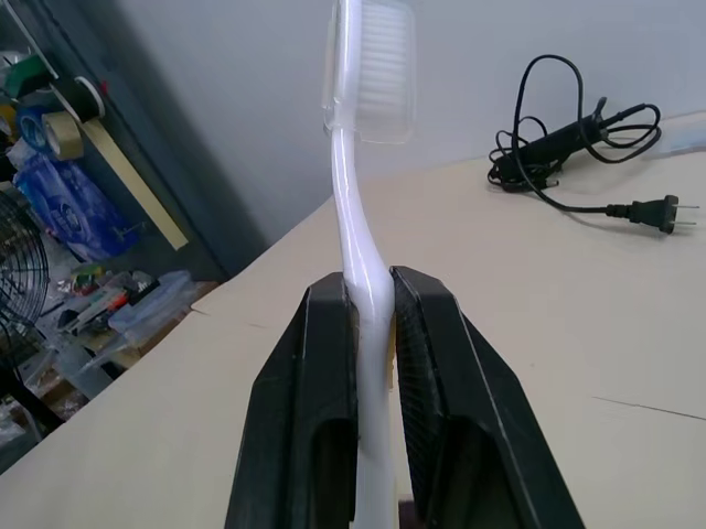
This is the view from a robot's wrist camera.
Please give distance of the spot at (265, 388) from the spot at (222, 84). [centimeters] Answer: 95.0 centimeters.
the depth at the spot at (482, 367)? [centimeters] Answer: 6.4 centimeters.
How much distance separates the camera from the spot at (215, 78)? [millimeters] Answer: 896 millimeters.
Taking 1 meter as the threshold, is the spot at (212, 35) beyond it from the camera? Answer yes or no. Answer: No.
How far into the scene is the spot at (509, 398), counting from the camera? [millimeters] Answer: 61 millimeters.
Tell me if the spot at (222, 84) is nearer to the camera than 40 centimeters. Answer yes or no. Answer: No.
